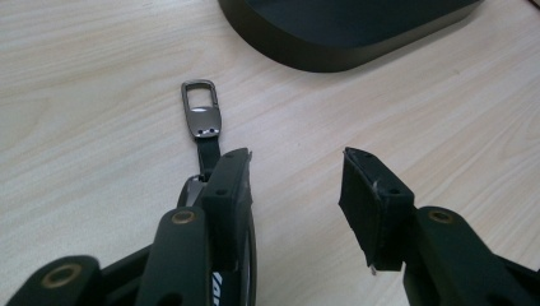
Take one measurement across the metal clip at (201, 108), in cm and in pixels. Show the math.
Physical size ≈ 2.0 cm
Edges: (185, 112), (217, 105)
Size in pixels = √((217 − 185)² + (112 − 105)²) = 33 px
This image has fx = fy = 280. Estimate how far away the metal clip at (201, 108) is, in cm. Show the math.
Depth = focal length × physical size ÷ size in pixels = 280 × 2.0 ÷ 33 = 17.0 cm
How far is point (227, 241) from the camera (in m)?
0.075
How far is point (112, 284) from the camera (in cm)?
6.2
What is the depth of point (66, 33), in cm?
17.2
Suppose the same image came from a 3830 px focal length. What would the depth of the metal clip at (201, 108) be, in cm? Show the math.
Depth = focal length × physical size ÷ size in pixels = 3830 × 2.0 ÷ 33 = 232.1 cm
